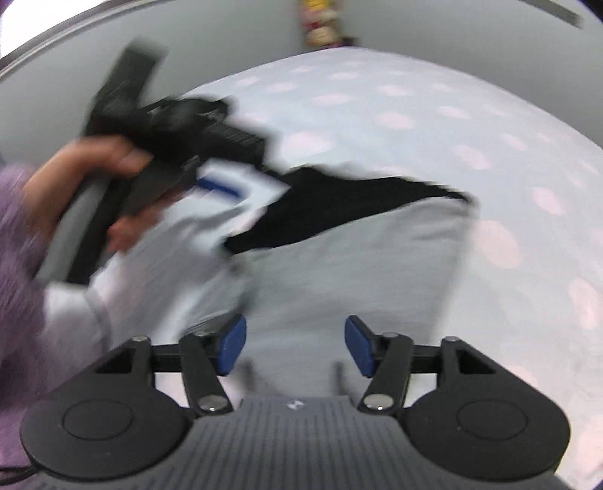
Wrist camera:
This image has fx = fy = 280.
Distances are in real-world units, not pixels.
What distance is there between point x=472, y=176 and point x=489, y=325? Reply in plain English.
Around 0.183 meters, point to point.
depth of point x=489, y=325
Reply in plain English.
Point x=489, y=325 sits about 0.154 meters away.
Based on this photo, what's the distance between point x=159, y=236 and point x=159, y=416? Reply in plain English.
That's roughly 0.283 meters.
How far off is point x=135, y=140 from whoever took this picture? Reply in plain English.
Point x=135, y=140 sits about 0.156 meters away.
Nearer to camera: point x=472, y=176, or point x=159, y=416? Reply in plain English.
Point x=159, y=416 is closer to the camera.
